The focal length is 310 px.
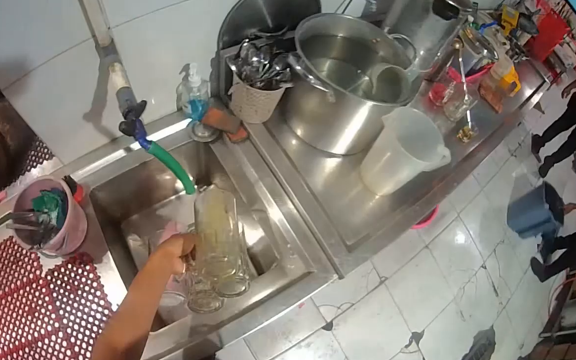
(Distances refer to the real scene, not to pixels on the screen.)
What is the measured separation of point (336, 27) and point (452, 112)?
574mm

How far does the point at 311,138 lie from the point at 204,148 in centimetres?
29.5

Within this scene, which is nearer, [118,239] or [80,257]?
[80,257]

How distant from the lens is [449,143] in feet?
3.171

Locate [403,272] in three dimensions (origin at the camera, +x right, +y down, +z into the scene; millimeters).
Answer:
(696, 521, 1643)

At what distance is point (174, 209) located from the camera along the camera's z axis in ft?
3.336

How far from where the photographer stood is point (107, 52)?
472 mm

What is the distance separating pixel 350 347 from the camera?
140.1 cm

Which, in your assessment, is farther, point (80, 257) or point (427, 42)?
point (427, 42)

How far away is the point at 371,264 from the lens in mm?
1615

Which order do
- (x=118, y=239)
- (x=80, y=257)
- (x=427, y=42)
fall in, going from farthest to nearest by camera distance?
1. (x=118, y=239)
2. (x=427, y=42)
3. (x=80, y=257)

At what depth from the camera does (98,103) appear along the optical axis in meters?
0.594

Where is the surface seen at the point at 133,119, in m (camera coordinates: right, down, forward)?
(-0.224, -0.094, 0.402)

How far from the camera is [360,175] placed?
2.687 ft

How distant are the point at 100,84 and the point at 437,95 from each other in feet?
3.577

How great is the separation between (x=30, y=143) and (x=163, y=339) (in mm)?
690

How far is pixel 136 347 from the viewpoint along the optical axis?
356 millimetres

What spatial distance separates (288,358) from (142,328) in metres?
1.213

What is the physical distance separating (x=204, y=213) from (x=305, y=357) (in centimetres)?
117.7

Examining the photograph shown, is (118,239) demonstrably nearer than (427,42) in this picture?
No

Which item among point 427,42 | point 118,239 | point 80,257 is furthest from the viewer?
point 118,239

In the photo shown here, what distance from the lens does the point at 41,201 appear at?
0.545 m

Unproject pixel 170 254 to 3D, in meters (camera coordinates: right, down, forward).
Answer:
(-0.202, 0.130, 0.491)
